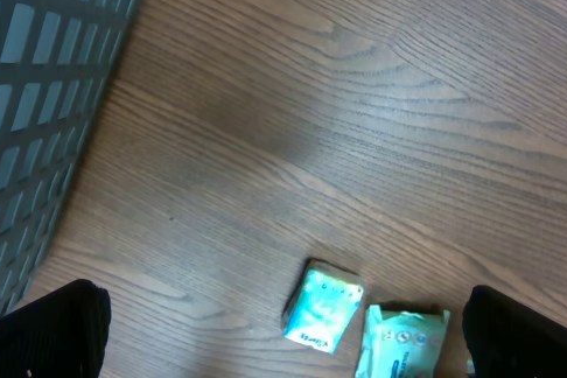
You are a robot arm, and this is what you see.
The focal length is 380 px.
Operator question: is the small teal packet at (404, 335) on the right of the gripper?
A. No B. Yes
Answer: B.
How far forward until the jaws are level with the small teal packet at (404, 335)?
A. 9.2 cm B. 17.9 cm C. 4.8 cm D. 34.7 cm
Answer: B.
